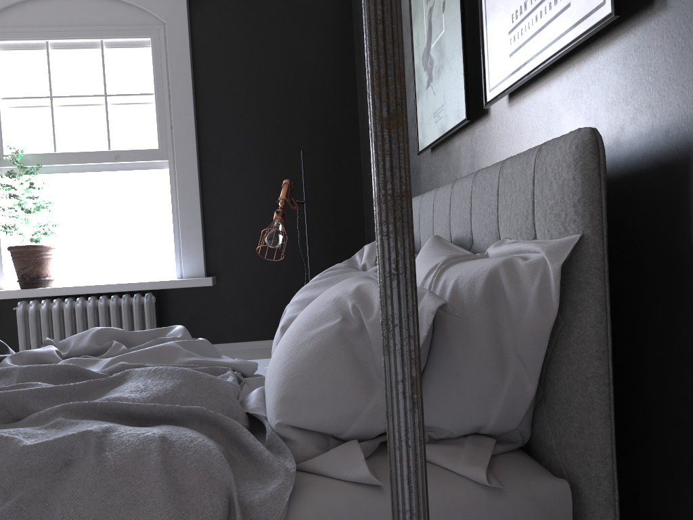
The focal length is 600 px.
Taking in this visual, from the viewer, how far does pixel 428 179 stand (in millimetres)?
3001

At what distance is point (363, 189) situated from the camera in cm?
523

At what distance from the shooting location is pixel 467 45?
7.52 feet

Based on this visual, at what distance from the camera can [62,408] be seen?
157cm

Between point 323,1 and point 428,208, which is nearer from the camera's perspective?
point 428,208

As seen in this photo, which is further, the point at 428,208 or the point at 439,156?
the point at 439,156

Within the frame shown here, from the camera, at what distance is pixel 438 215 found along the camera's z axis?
2235mm

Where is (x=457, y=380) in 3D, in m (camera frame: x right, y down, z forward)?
(0.26, 0.25, 1.39)

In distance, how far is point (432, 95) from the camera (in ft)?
8.68

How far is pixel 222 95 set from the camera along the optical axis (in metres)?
5.12

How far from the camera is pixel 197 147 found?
16.7 ft

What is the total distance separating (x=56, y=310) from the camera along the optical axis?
4666 millimetres

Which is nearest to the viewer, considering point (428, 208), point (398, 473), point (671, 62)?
point (398, 473)

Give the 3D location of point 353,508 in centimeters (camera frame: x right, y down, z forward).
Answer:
(1, 47, 120)

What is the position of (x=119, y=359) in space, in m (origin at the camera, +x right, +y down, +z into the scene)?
(-0.79, 0.30, 2.09)

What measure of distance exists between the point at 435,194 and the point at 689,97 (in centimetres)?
123

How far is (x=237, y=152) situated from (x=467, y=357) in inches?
163

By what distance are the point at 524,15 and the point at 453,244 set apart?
673 mm

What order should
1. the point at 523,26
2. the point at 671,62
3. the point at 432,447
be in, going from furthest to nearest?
the point at 523,26
the point at 432,447
the point at 671,62

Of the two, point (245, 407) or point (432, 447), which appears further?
point (245, 407)

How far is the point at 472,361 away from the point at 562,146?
20.1 inches

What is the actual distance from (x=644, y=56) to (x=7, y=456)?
156 centimetres

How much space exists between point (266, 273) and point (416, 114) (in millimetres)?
2612
